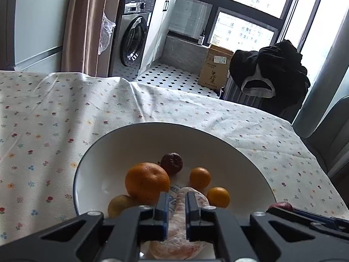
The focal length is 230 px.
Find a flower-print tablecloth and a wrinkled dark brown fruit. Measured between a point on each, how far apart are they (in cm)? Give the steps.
Flower-print tablecloth: pixel (11, 133), depth ≈ 25.4 cm
Wrinkled dark brown fruit: pixel (171, 162), depth ≈ 26.1 cm
Offset in the image plane ≈ 22.3 cm
Depth offset = 26.1 − 25.4 = 0.7 cm
Straight-line distance = √(offset in the image plane² + depth offset²) = √(22.3² + 0.7²) = 22.3 cm
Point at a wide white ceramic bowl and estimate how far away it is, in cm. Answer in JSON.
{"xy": [243, 160], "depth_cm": 28.3}
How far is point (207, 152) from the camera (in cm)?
29.3
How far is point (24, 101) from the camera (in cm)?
31.4
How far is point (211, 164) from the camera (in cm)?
28.7
